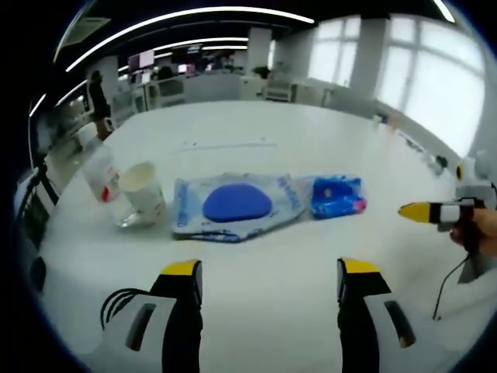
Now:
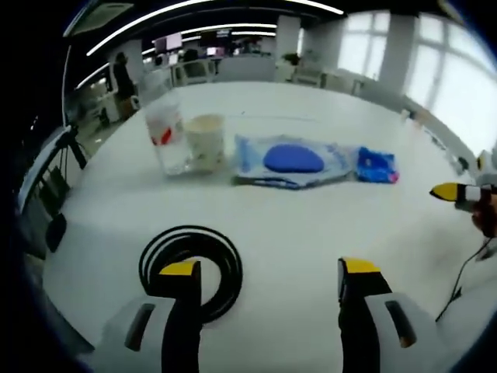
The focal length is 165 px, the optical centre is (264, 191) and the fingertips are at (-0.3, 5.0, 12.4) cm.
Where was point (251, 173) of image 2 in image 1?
[188, 227]
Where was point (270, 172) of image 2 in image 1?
[209, 224]
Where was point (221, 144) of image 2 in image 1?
[159, 195]
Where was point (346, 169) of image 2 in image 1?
[297, 209]
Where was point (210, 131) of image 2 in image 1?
[141, 188]
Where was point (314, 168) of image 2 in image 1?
[259, 212]
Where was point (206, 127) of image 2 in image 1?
[138, 181]
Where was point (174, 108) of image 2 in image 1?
[107, 162]
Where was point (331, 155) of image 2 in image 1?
[282, 192]
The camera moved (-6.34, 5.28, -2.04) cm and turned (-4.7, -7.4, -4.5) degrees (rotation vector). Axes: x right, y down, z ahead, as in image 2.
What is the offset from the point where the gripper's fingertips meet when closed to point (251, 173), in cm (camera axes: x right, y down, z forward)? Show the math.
Same point in image 1: (188, 227)
Lens distortion: too large to triangulate
Depth ≈ 25.3 cm
Right of the camera = (x - centre x) · depth / focal length = (251 - 264) · 25.3 / 165 = -2.0 cm
Down from the camera = (y - centre y) · depth / focal length = (173 - 191) · 25.3 / 165 = -2.8 cm
Offset = (right, down, depth) - fingertips = (-2.0, -2.8, 25.3) - (-0.3, 5.0, 12.4) = (-1.7, -7.8, 12.9) cm
If I closed now, would that point be between the fingertips? no
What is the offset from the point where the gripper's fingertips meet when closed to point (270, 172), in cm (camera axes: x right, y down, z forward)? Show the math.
Same point in image 1: (209, 224)
Lens distortion: too large to triangulate
Depth ≈ 26.3 cm
Right of the camera = (x - centre x) · depth / focal length = (270 - 264) · 26.3 / 165 = 1.0 cm
Down from the camera = (y - centre y) · depth / focal length = (172 - 191) · 26.3 / 165 = -3.0 cm
Offset = (right, down, depth) - fingertips = (1.0, -3.0, 26.3) - (-0.3, 5.0, 12.4) = (1.3, -8.0, 13.9) cm
If I closed now, would that point be between the fingertips? no
